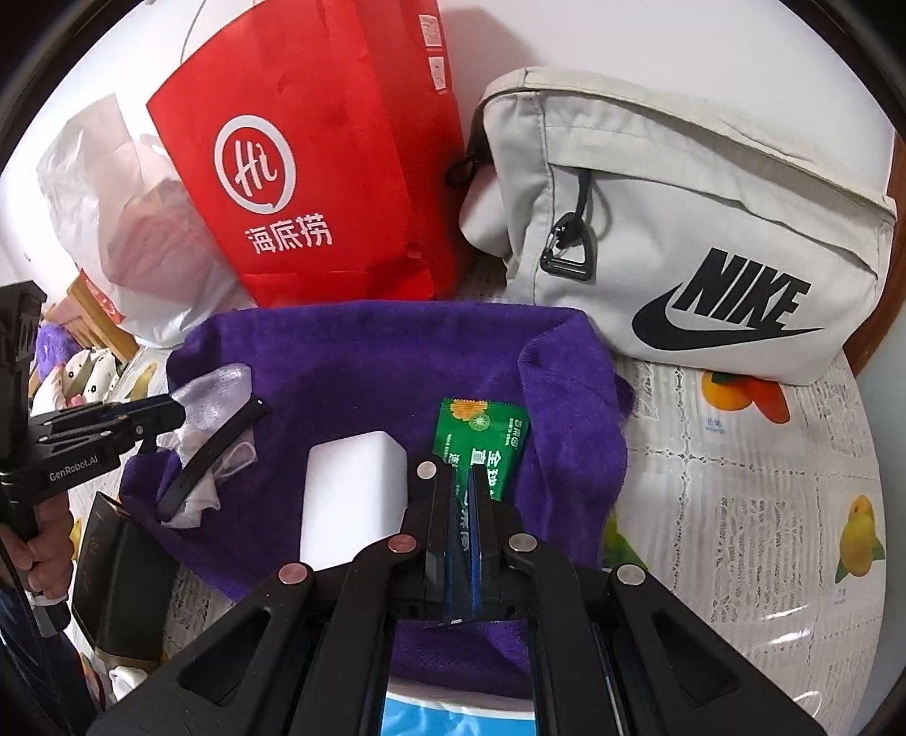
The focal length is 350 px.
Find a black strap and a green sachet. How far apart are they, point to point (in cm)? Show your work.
Black strap: pixel (210, 459), depth ~ 20.7 cm
Green sachet: pixel (482, 436), depth ~ 19.7 cm
Gap across the image ~ 20.0 cm
Depth gap = 20.7 - 19.7 = 1.0 cm
Straight-line distance = sqrt(gap across the image**2 + depth gap**2) = sqrt(20.0**2 + 1.0**2) = 20.0 cm
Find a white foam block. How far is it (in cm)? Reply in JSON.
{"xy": [354, 499], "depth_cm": 15.3}
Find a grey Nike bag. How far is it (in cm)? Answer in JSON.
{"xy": [680, 227], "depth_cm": 14.1}
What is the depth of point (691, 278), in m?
0.153
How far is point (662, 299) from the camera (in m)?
0.168
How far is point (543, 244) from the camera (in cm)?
19.1
